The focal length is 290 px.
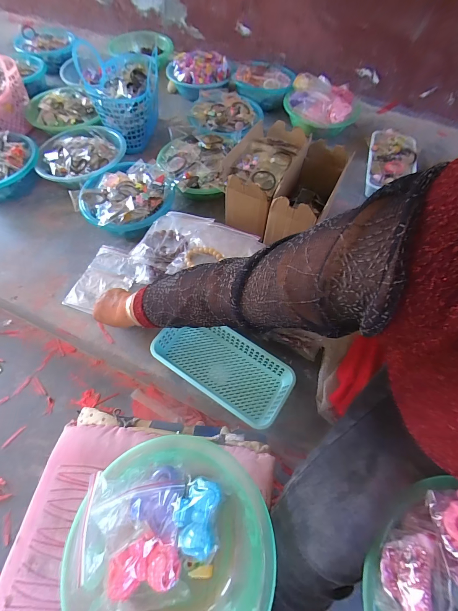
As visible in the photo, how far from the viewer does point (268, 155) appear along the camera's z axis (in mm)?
631

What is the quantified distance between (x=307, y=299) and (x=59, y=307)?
602 millimetres

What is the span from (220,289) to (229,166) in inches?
15.56

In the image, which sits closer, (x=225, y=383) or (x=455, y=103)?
(x=225, y=383)

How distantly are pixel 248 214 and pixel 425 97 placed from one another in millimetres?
861

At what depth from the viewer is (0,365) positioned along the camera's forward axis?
76.3 centimetres

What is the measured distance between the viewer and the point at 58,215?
2.526 ft

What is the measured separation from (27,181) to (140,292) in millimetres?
637

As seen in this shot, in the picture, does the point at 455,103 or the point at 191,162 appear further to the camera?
the point at 455,103

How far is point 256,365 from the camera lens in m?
0.586

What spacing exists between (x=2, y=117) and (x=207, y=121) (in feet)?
1.963

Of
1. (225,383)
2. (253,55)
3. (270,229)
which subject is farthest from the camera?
(253,55)

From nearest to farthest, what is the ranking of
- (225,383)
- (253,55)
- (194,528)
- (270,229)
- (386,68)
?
(194,528)
(225,383)
(270,229)
(386,68)
(253,55)

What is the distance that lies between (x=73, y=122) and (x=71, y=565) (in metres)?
1.074

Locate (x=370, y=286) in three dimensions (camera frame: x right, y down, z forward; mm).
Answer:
(101, -14, 205)

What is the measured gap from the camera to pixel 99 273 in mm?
677

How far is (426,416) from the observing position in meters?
0.272

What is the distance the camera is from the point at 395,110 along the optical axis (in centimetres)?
103.0

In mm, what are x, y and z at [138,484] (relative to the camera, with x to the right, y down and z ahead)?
(-120, 238, 380)

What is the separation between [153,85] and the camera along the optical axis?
876mm

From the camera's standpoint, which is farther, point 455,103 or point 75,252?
point 455,103

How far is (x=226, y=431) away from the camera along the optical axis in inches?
18.06

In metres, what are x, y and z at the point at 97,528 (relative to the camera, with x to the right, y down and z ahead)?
(-0.165, 0.278, 0.358)
